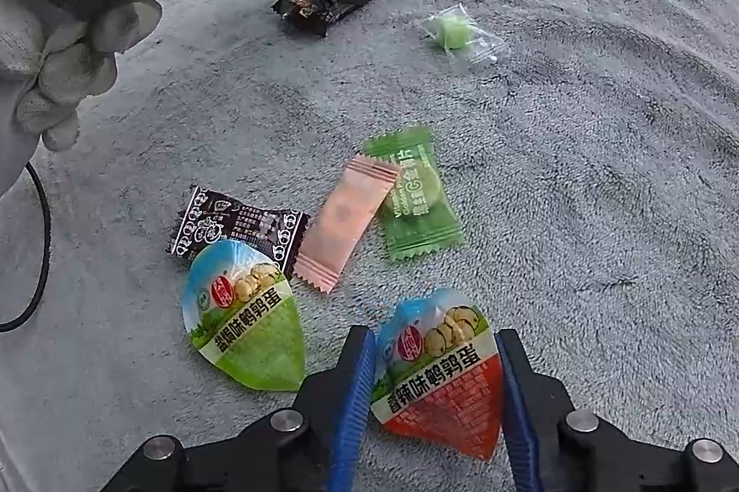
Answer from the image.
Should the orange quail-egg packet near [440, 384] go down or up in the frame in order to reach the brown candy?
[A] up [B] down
A

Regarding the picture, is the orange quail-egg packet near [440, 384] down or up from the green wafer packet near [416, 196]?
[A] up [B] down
B

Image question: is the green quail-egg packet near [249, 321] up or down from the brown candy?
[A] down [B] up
A

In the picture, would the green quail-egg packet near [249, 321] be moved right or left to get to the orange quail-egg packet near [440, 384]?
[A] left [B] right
B

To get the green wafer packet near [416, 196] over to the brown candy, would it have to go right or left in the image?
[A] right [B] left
B

